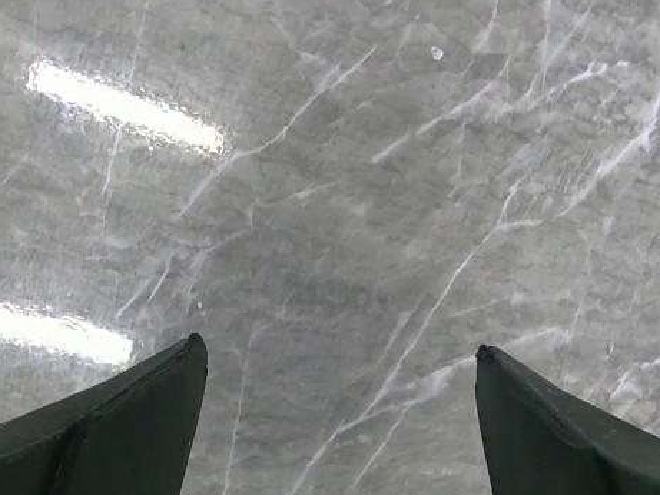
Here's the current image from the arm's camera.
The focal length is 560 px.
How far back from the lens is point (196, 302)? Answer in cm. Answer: 28.4 centimetres or so.
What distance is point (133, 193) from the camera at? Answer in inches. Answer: Close to 10.7 inches.
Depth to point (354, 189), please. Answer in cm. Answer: Depth: 29.7 centimetres.
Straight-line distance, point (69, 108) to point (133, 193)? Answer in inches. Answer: About 1.8 inches apart.
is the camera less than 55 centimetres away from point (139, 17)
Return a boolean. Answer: True
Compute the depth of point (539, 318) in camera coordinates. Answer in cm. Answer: Somewhere near 33.2 centimetres.
